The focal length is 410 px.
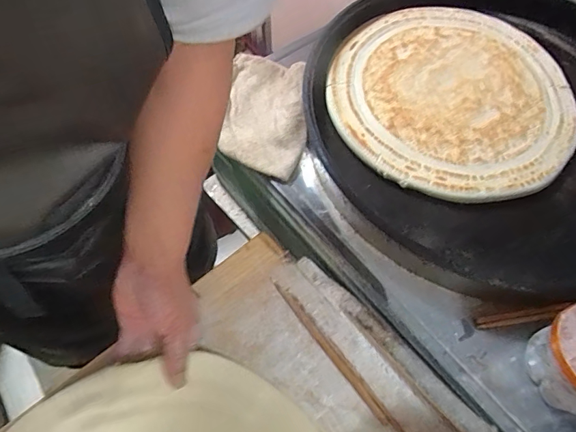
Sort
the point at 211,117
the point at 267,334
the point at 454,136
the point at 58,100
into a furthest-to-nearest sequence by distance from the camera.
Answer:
the point at 454,136 > the point at 267,334 > the point at 211,117 > the point at 58,100

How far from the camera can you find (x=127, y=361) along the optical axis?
17.54 inches

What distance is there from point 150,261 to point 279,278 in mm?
166

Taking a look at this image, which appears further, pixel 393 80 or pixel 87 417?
pixel 393 80

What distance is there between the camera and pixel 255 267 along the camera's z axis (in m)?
0.513

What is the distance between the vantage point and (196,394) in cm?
44.0

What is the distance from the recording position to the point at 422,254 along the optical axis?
46.3cm

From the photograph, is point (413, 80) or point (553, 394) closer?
point (553, 394)

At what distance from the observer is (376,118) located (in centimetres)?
57.9

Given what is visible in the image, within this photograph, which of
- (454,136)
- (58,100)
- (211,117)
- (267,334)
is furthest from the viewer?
(454,136)

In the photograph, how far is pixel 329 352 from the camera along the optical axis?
1.535ft

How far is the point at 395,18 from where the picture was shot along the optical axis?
0.679 meters

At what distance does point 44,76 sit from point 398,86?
499mm

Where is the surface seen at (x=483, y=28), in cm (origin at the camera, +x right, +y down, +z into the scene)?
(33.1, -31.7, 67.0)

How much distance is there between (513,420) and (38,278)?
563 mm

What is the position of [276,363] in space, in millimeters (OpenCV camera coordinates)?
(-13, 164, 463)

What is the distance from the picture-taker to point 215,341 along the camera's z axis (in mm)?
475

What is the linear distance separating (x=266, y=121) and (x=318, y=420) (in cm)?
39.2

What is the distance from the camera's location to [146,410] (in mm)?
430

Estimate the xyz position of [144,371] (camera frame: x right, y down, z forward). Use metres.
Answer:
(-0.145, 0.157, 0.427)

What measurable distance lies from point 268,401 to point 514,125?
1.621 feet

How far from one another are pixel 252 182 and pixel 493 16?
1.635 feet
